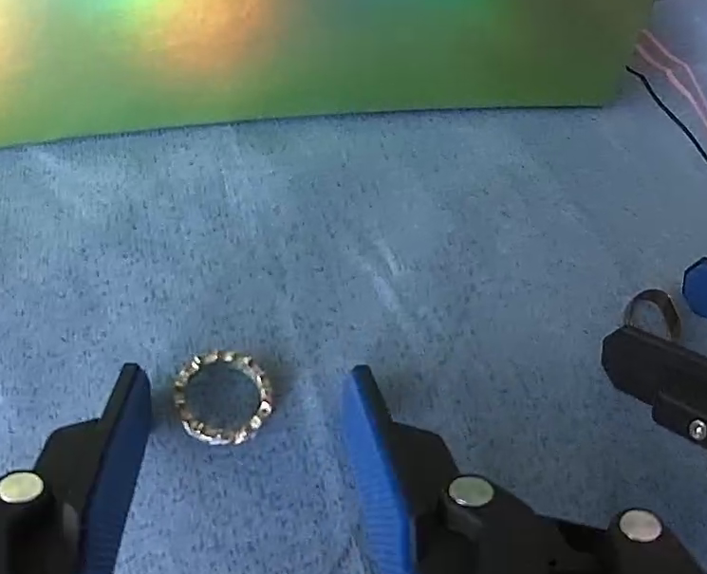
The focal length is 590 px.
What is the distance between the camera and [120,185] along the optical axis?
155 mm

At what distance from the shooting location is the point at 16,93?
139 millimetres

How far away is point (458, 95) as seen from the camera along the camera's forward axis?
0.629 feet

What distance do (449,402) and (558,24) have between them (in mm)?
128

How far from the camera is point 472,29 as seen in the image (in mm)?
168

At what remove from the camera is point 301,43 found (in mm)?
156

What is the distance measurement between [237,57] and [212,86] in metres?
0.013

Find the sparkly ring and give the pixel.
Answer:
[224, 411]

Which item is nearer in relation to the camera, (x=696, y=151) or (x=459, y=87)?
(x=459, y=87)

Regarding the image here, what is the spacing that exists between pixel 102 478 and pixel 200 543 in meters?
0.040

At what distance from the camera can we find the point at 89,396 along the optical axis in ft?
0.402

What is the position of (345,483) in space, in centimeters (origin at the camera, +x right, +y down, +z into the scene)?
(0.0, 4.3, 12.3)

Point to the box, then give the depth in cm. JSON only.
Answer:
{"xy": [233, 29], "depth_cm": 14.6}

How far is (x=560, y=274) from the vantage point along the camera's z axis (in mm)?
167

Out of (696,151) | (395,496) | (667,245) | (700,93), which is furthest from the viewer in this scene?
(700,93)

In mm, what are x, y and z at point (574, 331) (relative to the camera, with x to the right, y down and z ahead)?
(63, 13, 157)

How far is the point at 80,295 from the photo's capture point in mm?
135

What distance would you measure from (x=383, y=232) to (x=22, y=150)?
115 mm

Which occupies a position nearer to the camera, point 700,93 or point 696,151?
point 696,151
